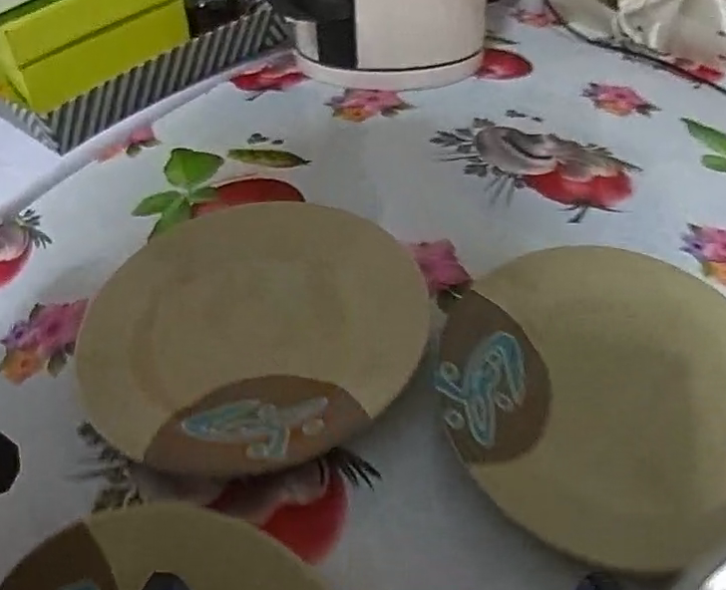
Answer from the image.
Question: Find the depth of point 679,299. (Unit: centimetres)
Answer: 24.4 cm.

Question: What depth does the camera see point 631,277 at in centimetres?
Answer: 25.3 cm.

Question: Could you work out the distance between point 504,87 and point 725,381 in centimetres?
Answer: 27.8 cm.

Question: Checking: how far is point 635,518 from my camera right now in centimetres?
Answer: 18.1 cm.

Question: What distance is point 725,381 from the camera at in centimetres?
Answer: 21.8 cm.

Question: Can you tell how far point 504,87 is from the camera in centimetres?
Answer: 42.2 cm.

